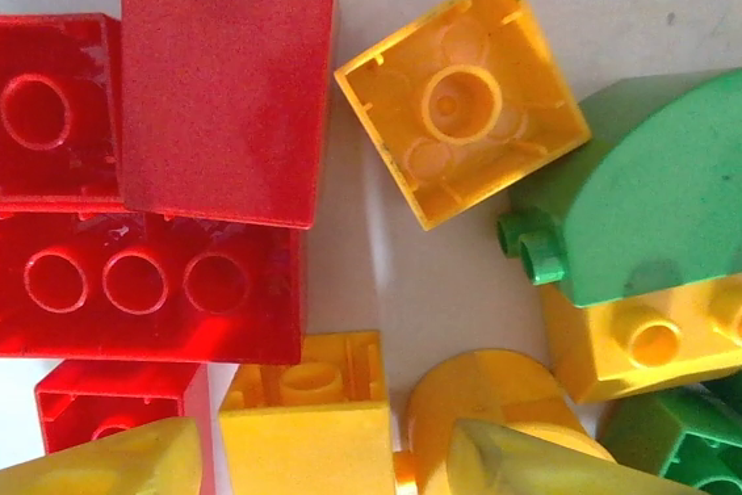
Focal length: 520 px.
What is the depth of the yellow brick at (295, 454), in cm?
9.9
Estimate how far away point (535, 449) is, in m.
0.078
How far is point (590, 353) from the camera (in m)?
0.092
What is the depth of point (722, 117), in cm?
7.5
